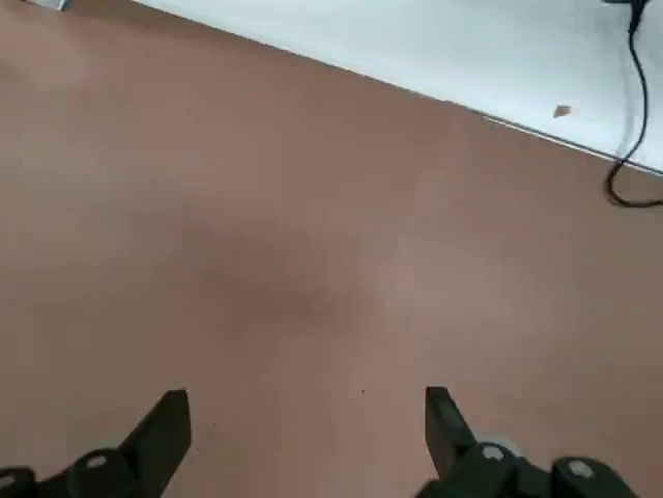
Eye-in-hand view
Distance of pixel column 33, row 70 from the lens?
The depth is 43.1cm.
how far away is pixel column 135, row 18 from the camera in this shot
That's 43.0cm.
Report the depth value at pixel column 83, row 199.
Close to 42.4cm.
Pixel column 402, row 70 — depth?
About 41.7cm.
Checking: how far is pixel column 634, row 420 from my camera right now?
The depth is 39.3cm.
